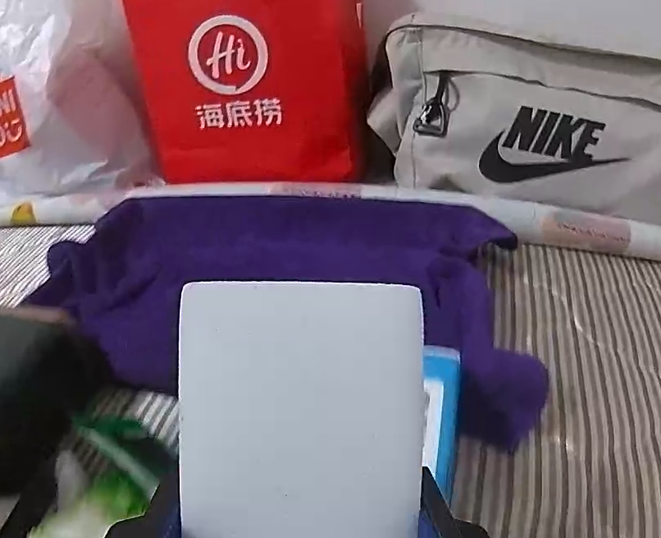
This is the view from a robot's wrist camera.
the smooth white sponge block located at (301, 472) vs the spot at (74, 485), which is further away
spot at (74, 485)
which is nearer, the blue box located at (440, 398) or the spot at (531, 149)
blue box located at (440, 398)
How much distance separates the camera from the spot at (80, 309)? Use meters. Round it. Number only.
0.37
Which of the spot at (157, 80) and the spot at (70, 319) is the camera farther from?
spot at (157, 80)
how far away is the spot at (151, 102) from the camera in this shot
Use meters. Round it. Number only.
0.52
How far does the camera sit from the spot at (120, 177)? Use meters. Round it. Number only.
0.55
